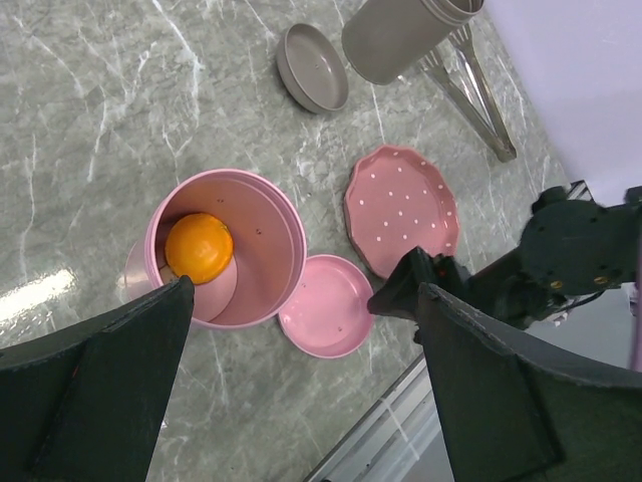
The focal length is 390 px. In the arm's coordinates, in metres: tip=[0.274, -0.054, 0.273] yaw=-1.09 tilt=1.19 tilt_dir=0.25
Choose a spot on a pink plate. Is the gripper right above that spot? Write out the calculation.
Pink plate: pixel (326, 320)
Going straight down, the gripper lands at: (177, 320)
Error right in the picture ≈ 0.157 m
Error up in the picture ≈ 0.005 m
Picture right, in the arm's axes = (cos(yaw), sin(yaw)) = (cos(-1.09), sin(-1.09)) = (0.462, -0.887)
Picture up, in the arm's axes = (-sin(yaw), cos(yaw)) = (0.887, 0.462)
Move = error right × picture right + error up × picture up = 0.157 × (0.462, -0.887) + 0.005 × (0.887, 0.462) = (0.077, -0.137) m
Goal = tip + move = (0.274, -0.054) + (0.077, -0.137) = (0.351, -0.191) m
Length of the move = √(0.077² + (-0.137)²) = 0.157 m
Lined up (within 0.02 m)? 0.157 ≥ 0.02, so no
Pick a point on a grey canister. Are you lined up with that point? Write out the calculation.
Grey canister: pixel (388, 34)
Going straight down, the gripper lands at: (177, 320)
Error right in the picture ≈ 0.205 m
Error up in the picture ≈ 0.356 m
Picture right, in the arm's axes = (cos(yaw), sin(yaw)) = (cos(-1.09), sin(-1.09)) = (0.462, -0.887)
Picture up, in the arm's axes = (-sin(yaw), cos(yaw)) = (0.887, 0.462)
Move = error right × picture right + error up × picture up = 0.205 × (0.462, -0.887) + 0.356 × (0.887, 0.462) = (0.410, -0.017) m
Goal = tip + move = (0.274, -0.054) + (0.410, -0.017) = (0.684, -0.071) m
Length of the move = √(0.410² + (-0.017)²) = 0.410 m
Lined up (within 0.02 m)? 0.410 ≥ 0.02, so no
